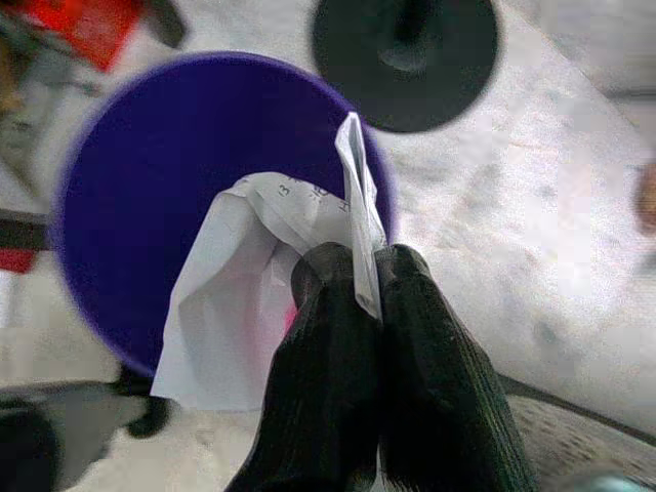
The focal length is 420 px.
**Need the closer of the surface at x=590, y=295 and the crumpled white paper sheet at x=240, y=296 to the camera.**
crumpled white paper sheet at x=240, y=296

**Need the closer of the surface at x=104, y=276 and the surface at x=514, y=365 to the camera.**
surface at x=104, y=276

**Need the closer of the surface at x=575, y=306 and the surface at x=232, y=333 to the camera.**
surface at x=232, y=333

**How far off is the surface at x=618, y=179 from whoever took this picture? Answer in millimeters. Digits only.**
654

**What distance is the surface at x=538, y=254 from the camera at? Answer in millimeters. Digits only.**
648

